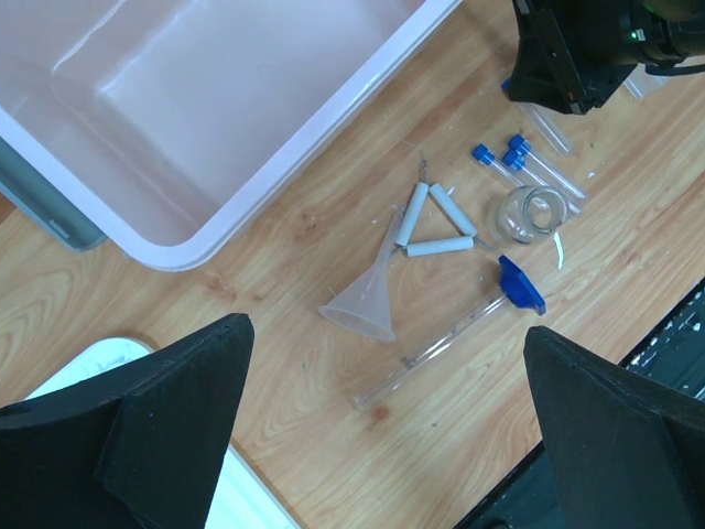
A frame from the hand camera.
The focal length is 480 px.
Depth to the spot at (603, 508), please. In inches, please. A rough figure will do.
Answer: Somewhere near 4 in.
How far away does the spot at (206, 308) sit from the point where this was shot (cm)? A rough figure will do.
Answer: It's about 40 cm away.
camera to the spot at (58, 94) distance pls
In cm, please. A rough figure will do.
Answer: I'd estimate 36 cm.
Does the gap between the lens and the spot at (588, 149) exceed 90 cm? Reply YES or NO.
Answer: NO.
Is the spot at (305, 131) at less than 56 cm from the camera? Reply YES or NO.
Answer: YES.
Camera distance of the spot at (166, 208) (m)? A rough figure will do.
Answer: About 0.34 m.
